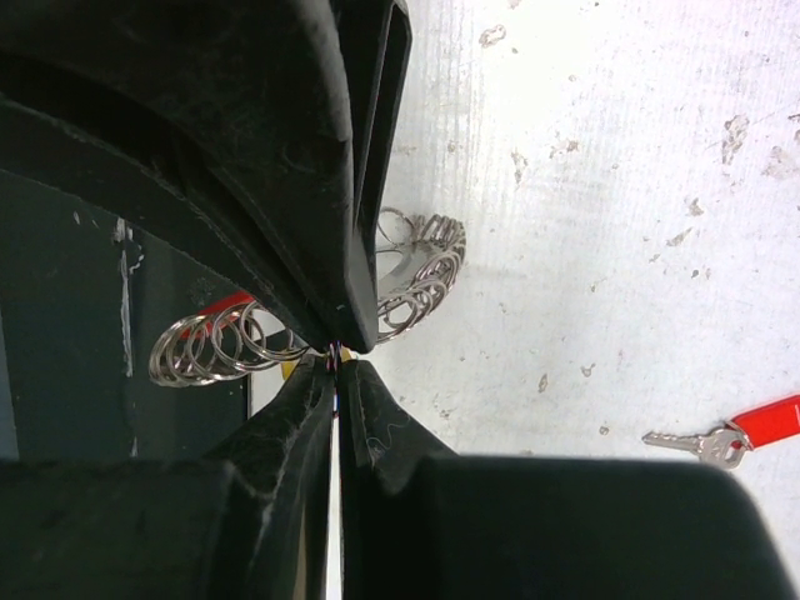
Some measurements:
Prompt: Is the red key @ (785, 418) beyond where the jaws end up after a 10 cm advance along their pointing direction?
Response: No.

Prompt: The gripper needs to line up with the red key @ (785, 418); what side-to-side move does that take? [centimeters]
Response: right 23.7

